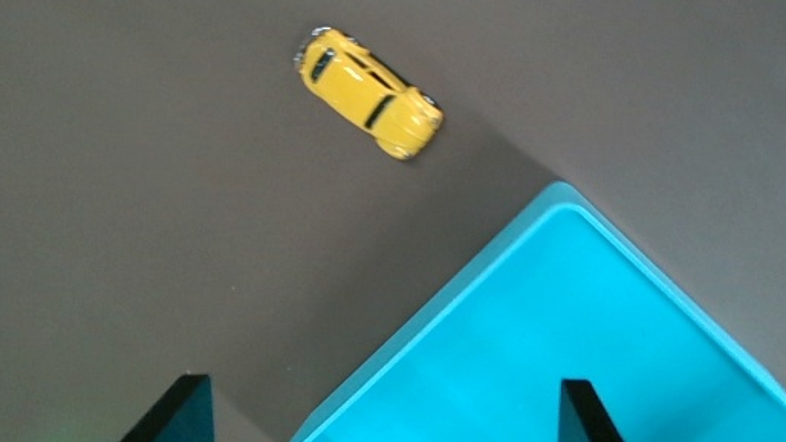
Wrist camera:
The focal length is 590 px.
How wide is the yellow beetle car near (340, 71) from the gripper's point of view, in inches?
1.8
